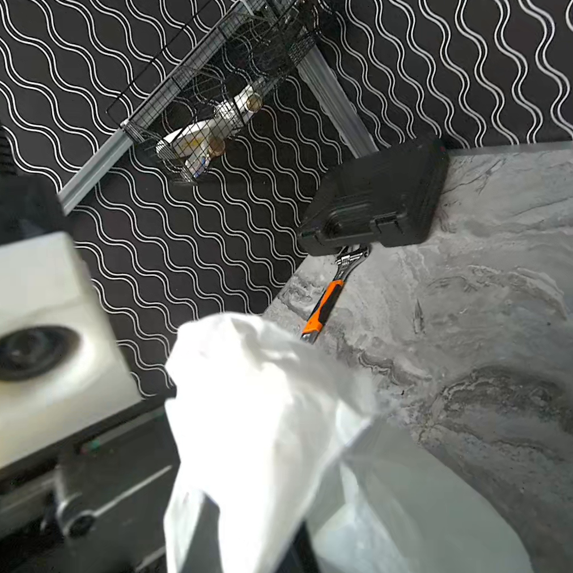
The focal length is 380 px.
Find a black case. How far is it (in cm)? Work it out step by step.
Location: (374, 202)
Endpoints: (310, 204), (441, 189)
Size in pixels = sqrt((441 - 310)^2 + (204 - 189)^2) = 132 px
True size: about 23.6 cm
Distance = focal length * true size / size in pixels = 380 * 23.6 / 132 = 67.9 cm
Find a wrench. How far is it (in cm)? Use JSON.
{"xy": [352, 254], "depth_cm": 66.6}
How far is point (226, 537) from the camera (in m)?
0.065
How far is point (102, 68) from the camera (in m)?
0.619
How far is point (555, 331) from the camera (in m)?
0.388
